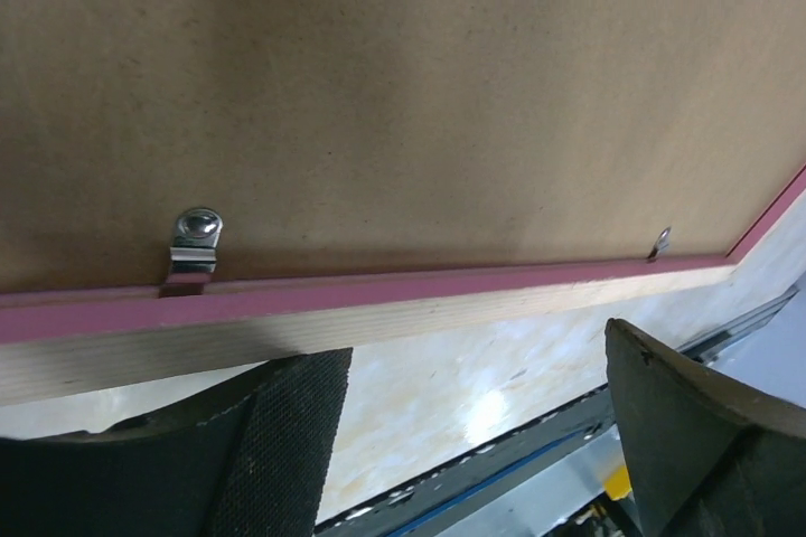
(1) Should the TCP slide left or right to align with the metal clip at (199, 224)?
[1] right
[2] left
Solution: [2] left
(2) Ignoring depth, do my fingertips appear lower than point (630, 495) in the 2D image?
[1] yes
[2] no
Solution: [2] no
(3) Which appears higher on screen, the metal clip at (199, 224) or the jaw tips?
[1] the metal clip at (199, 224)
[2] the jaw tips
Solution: [1] the metal clip at (199, 224)
